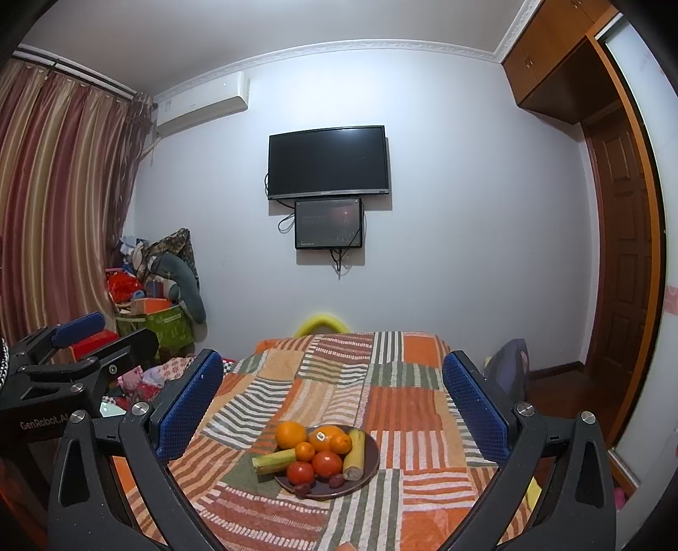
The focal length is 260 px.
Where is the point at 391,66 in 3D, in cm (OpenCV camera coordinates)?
(42.2, -148.9, 133.1)

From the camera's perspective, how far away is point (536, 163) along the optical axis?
1.26 metres

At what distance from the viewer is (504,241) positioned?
4.520 feet

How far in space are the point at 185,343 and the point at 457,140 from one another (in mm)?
2286

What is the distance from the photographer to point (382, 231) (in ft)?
4.91

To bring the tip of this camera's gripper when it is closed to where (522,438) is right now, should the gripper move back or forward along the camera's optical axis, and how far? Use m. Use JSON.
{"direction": "back", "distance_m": 0.081}

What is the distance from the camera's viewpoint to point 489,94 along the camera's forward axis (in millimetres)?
1242

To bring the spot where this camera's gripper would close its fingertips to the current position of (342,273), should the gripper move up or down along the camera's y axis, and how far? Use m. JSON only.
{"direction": "up", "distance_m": 0.082}

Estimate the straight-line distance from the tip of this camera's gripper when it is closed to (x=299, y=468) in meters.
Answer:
0.33

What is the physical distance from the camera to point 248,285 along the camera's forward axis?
5.454 feet

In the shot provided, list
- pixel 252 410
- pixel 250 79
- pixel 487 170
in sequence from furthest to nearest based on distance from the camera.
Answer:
pixel 250 79 > pixel 487 170 > pixel 252 410

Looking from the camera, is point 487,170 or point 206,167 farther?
point 206,167

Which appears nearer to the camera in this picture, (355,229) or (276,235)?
(355,229)

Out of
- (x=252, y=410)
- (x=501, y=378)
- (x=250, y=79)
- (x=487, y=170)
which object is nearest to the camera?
(x=252, y=410)

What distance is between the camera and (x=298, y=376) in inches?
27.89

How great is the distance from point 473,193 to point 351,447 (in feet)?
5.07

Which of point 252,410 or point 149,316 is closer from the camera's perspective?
point 252,410

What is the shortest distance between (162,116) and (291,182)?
1.37 meters

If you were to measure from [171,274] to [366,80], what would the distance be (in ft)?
6.12

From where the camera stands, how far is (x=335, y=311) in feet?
5.24

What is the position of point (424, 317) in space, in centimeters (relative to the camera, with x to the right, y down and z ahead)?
(56.8, 22.1, 151.7)

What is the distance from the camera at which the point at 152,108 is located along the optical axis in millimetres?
1574

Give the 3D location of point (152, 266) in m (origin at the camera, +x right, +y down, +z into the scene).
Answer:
(-1.244, -0.104, 1.520)

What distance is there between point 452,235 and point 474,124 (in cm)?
79.4

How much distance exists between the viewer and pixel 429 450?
1.259ft

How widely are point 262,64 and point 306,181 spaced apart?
1150 mm

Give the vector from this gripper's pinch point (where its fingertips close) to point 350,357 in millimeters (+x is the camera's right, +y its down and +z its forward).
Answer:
(60, 201, 664)
